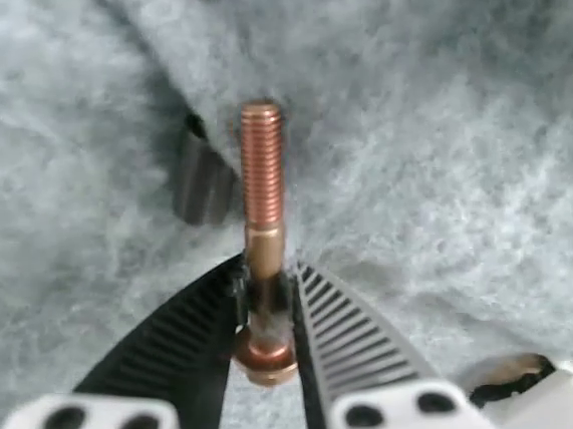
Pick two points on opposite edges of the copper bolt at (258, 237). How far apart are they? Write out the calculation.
Physical span ≈ 7.7 cm
Endpoints: (250, 104), (267, 385)
Span in the image = √((267 − 250)² + (385 − 104)²) = 282 px
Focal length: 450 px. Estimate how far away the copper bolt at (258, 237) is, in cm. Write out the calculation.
Distance from the camera = focal length × physical span ÷ span in the image = 450 × 7.7 ÷ 282 = 12.3 cm
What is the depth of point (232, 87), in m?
0.126
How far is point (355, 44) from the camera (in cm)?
12.9
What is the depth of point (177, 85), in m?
0.124
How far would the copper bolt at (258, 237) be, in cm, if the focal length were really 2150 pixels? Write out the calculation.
Distance from the camera = focal length × physical span ÷ span in the image = 2150 × 7.7 ÷ 282 = 58.7 cm
